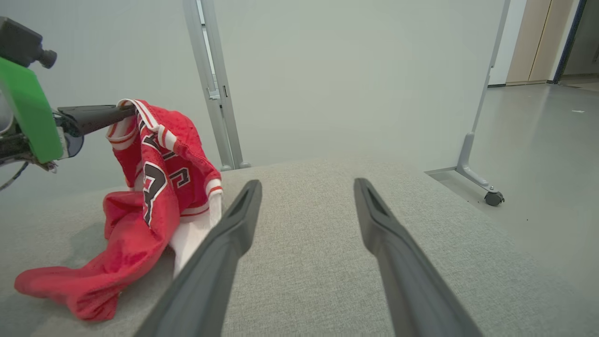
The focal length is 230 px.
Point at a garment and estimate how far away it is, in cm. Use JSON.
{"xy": [171, 174], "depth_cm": 29.2}
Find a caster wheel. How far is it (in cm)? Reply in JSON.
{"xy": [493, 198], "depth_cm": 93.0}
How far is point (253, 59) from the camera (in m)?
0.697
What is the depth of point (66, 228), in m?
0.334
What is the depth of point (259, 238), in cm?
29.8
